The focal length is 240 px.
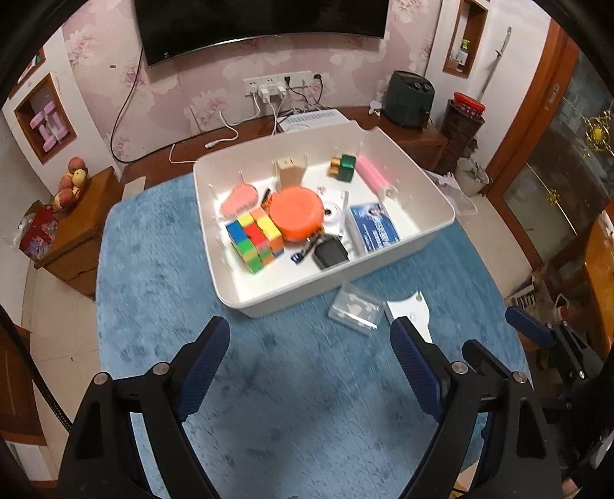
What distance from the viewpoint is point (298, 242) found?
0.339m

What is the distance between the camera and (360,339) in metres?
0.277

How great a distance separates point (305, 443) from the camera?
0.212 meters

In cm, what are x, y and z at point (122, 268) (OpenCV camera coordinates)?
(-31.5, 1.9, 31.0)

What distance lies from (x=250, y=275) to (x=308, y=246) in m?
0.089

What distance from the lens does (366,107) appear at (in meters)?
1.146

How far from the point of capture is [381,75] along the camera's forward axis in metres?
0.995

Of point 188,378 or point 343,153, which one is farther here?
point 343,153

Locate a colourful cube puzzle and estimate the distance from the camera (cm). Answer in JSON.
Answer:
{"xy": [255, 240], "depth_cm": 27.7}

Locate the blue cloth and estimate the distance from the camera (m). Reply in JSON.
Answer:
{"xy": [154, 269], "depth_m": 0.313}

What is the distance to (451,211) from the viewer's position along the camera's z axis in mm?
275

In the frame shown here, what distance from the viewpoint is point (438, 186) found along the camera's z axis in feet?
3.943

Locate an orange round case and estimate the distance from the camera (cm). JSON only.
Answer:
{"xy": [297, 215], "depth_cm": 29.9}

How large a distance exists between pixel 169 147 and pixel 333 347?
118.6 centimetres

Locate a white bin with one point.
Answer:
(307, 294)

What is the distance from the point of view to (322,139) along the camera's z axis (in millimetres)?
371

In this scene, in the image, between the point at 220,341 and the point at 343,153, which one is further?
the point at 343,153

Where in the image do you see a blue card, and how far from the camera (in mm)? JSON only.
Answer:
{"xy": [373, 228], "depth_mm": 314}

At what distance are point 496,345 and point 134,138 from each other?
4.792 ft

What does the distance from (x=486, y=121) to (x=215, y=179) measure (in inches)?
66.47

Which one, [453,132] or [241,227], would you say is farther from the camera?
[453,132]

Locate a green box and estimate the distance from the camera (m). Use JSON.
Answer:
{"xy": [347, 167], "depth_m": 0.372}

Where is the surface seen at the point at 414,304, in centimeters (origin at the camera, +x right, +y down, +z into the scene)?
(13.8, 6.2, 27.9)
